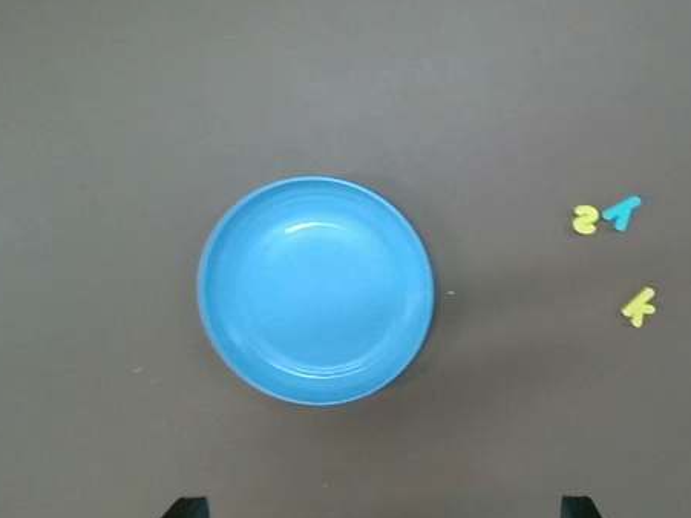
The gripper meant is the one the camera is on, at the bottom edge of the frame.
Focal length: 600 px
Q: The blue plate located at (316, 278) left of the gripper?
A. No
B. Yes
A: B
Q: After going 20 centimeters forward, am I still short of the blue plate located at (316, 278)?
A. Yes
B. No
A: A
